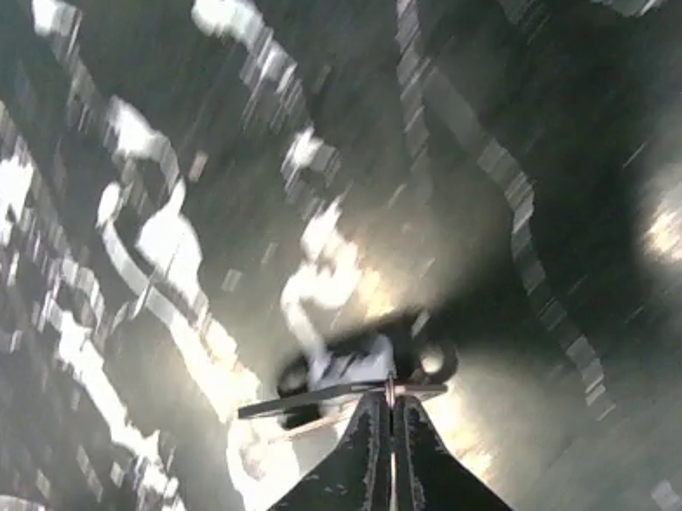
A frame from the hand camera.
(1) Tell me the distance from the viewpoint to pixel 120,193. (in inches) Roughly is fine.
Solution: about 7 in
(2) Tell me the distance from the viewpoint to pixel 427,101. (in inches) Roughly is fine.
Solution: about 6 in
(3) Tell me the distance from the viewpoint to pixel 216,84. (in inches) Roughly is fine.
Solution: about 6 in
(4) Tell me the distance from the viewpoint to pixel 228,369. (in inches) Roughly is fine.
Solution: about 7 in
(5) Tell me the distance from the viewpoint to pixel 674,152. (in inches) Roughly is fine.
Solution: about 5 in
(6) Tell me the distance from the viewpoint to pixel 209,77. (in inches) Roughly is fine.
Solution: about 7 in
